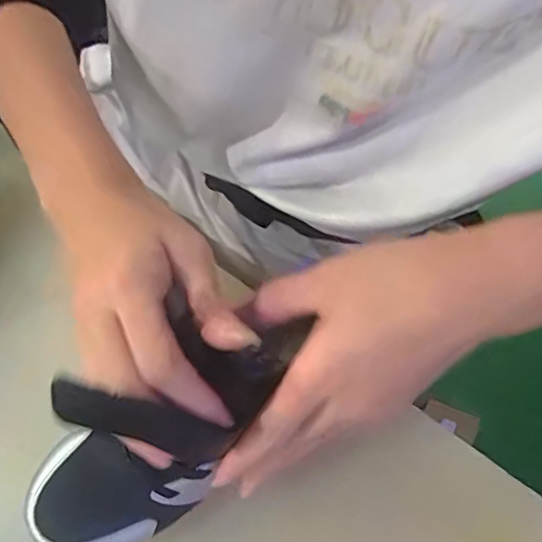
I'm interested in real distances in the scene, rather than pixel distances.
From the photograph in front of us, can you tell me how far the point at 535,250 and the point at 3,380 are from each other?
303 mm

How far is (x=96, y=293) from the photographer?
0.800 feet

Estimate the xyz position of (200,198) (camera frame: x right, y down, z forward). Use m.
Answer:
(-0.057, -0.048, 0.461)

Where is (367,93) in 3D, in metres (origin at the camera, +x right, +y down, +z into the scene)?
(0.043, -0.076, 0.305)

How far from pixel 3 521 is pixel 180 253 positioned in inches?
7.69

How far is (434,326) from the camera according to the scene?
0.819ft

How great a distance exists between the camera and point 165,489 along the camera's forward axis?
28.2 centimetres

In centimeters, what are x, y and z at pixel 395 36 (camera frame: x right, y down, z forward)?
(4.9, -9.1, 27.9)

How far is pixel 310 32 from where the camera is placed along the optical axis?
0.940 ft

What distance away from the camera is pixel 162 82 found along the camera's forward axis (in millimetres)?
350

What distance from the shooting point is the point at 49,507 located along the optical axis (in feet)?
0.927

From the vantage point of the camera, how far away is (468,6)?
0.256 m

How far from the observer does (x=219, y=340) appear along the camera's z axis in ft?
0.809

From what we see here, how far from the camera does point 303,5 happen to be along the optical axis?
10.78 inches
